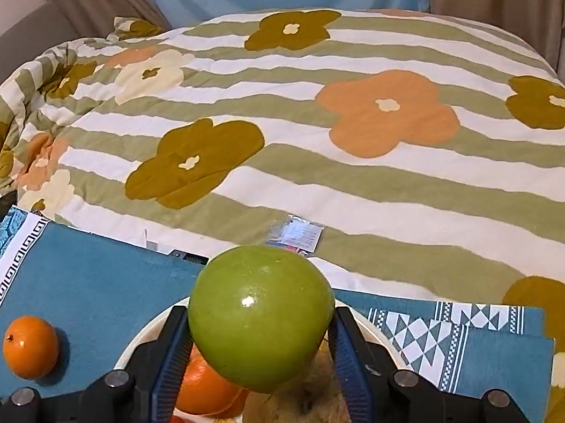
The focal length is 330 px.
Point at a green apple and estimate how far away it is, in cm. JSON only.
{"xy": [262, 307], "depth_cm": 9.2}
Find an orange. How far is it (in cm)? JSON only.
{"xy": [30, 346], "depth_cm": 21.5}
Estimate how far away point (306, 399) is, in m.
0.133
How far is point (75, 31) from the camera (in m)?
1.269
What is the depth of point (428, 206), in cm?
44.6
